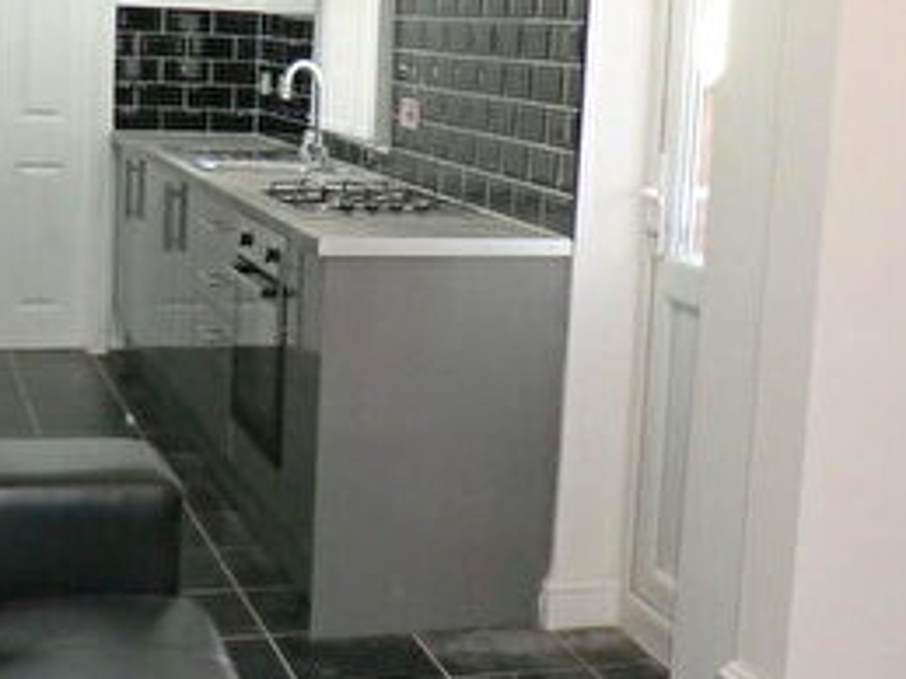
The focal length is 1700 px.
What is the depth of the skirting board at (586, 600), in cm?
391.4
